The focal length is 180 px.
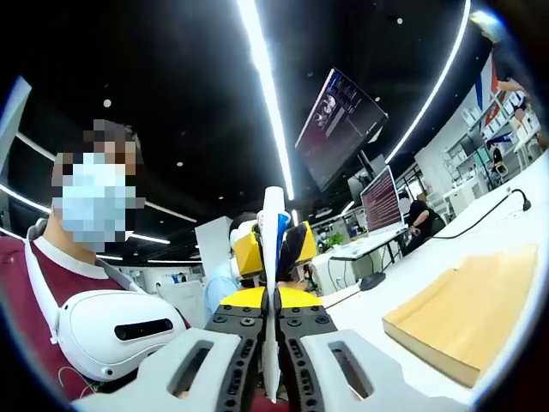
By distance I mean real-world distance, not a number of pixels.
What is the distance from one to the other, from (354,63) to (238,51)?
5.247 ft

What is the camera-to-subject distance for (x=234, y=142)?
104.98 inches

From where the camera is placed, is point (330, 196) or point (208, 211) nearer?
point (208, 211)

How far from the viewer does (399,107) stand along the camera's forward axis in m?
2.575

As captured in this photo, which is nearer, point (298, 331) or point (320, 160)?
point (298, 331)

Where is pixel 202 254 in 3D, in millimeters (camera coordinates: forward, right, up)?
(4612, -1907, -1345)

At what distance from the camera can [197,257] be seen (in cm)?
519.8

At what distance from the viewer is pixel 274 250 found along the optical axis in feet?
0.405

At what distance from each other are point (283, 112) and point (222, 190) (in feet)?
6.916

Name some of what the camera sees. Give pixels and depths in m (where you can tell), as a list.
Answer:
- white headset (119,330)
- small wooden board (464,313)
- white toothpaste tube (272,257): 0.121 m

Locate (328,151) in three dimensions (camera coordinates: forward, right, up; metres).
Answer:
(0.872, 0.293, 0.280)

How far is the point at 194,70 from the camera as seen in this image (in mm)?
1428

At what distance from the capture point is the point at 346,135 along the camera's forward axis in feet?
2.373

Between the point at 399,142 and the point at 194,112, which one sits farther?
the point at 399,142

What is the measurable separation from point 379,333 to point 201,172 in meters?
3.305

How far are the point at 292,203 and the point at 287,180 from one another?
1228 mm

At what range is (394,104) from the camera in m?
2.496

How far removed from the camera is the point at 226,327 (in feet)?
0.204
